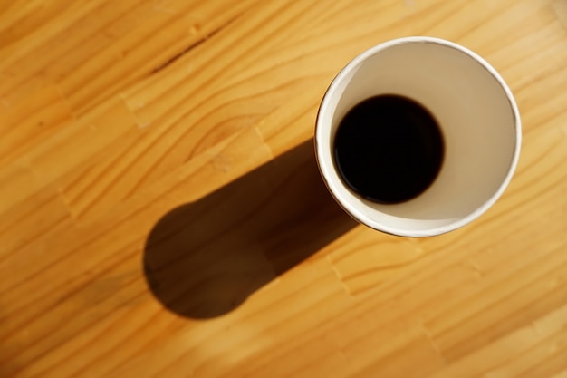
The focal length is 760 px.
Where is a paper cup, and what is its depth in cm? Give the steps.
Pixel: (457, 118)
Edge pixels: (381, 43), (475, 218)
Span in pixels = √((475 - 381)² + (218 - 43)²) = 199 px
Actual span ≈ 8.4 cm
Depth = focal length · actual span / span in pixels = 760 · 8.4 / 199 = 32.1 cm
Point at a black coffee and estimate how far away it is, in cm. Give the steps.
Pixel: (389, 149)
Edge pixels: (334, 145), (443, 152)
Span in pixels = √((443 - 334)² + (152 - 145)²) = 109 px
Actual span ≈ 5.3 cm
Depth = focal length · actual span / span in pixels = 760 · 5.3 / 109 = 37.0 cm
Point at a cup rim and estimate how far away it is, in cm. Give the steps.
Pixel: (360, 214)
Edge pixels: (317, 120), (516, 161)
Span in pixels = √((516 - 317)² + (161 - 120)²) = 203 px
Actual span ≈ 8.1 cm
Depth = focal length · actual span / span in pixels = 760 · 8.1 / 203 = 30.3 cm
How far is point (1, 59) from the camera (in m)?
0.40
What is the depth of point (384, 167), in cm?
37.6
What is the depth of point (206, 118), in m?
0.39
